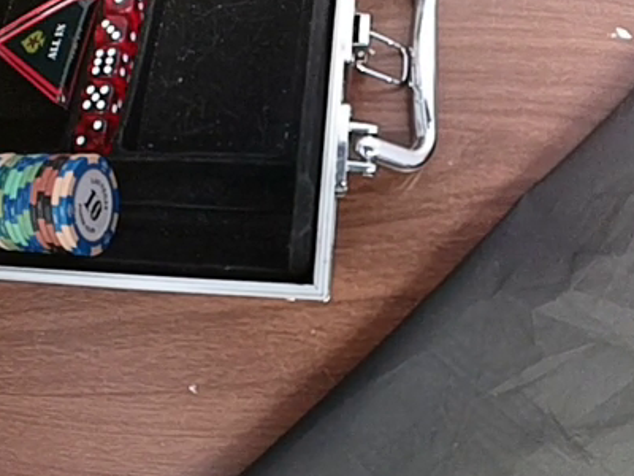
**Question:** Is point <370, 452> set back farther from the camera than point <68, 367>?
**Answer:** Nope

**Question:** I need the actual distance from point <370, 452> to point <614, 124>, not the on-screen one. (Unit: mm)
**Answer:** approx 167 mm

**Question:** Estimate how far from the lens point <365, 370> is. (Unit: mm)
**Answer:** 193 mm or so.

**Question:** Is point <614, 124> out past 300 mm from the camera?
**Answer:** Nope

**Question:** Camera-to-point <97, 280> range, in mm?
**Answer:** Depth: 186 mm.

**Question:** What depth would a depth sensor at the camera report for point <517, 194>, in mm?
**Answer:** I'd estimate 211 mm.

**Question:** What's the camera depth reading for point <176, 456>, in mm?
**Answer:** 205 mm or so.

